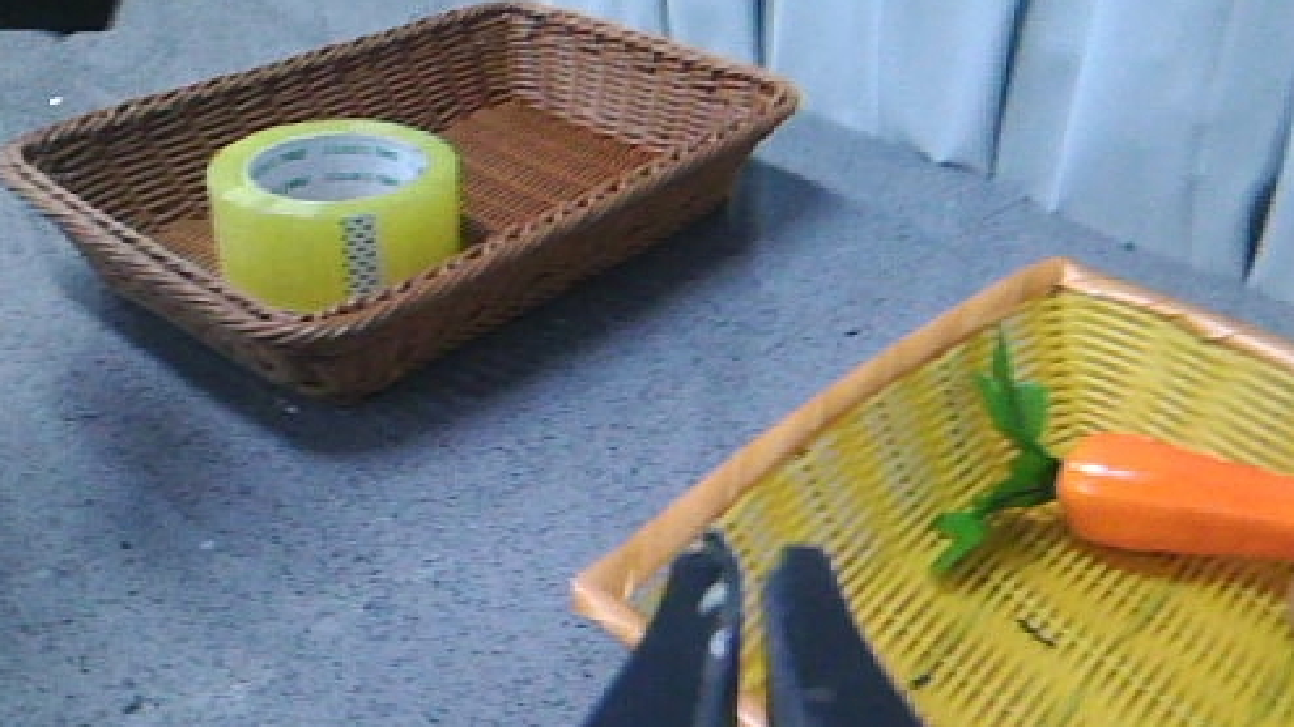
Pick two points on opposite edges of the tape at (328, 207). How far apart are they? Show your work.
True size ≈ 10.6 cm
Opposite edges: (213, 229), (459, 196)
Size in the image = √((459 - 213)² + (229 - 196)²) = 248 px
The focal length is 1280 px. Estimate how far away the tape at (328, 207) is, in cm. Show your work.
Distance from the camera = focal length × true size / size in the image = 1280 × 10.6 / 248 = 54.7 cm
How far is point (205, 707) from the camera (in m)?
0.404
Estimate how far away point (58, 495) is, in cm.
48.5
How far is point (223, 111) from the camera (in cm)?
66.4
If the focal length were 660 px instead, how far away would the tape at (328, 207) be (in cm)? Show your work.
Distance from the camera = focal length × true size / size in the image = 660 × 10.6 / 248 = 28.2 cm
